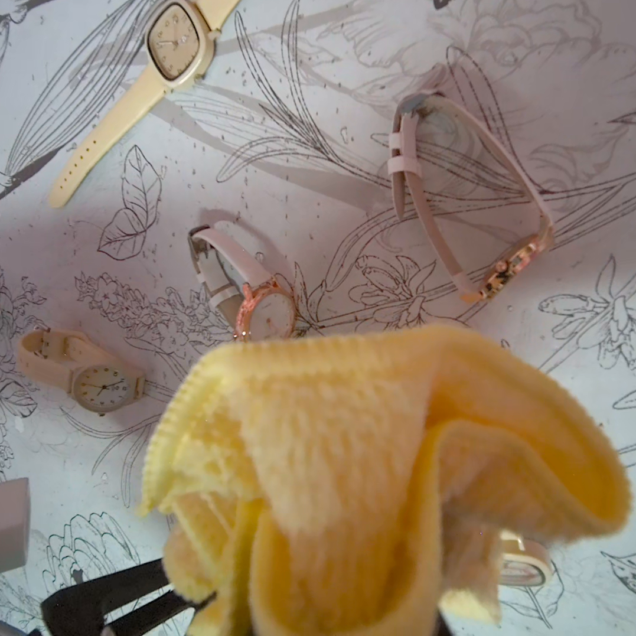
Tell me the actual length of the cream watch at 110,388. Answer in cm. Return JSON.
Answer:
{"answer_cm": 8.0}
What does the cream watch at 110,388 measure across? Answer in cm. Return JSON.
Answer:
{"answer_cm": 3.2}
